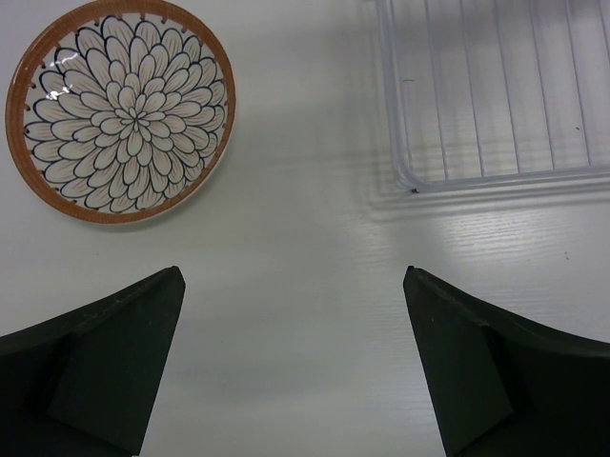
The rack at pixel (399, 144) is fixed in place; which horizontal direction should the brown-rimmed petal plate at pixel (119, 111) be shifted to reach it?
right
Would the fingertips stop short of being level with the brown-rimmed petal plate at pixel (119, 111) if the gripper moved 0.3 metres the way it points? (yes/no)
No.
